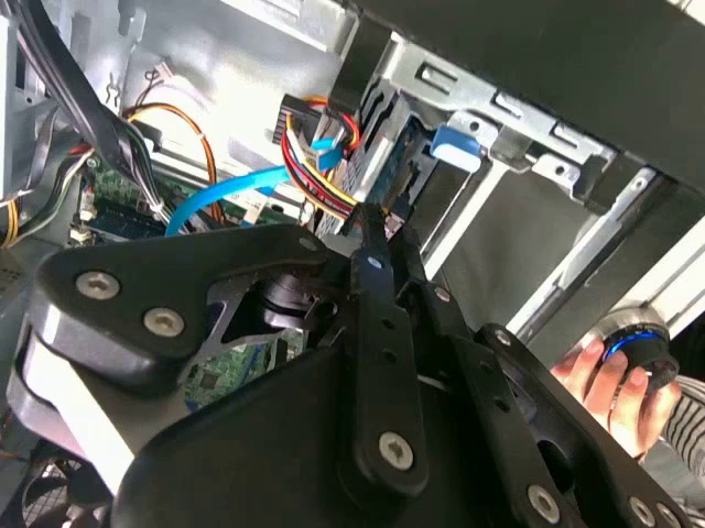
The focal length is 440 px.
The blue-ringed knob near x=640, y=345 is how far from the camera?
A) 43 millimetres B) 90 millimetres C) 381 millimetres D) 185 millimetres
C
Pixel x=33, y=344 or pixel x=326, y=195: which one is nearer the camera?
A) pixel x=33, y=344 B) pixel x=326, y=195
A
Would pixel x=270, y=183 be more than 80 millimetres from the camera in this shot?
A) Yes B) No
A
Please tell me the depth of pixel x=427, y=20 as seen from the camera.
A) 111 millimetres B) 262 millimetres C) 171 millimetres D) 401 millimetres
A
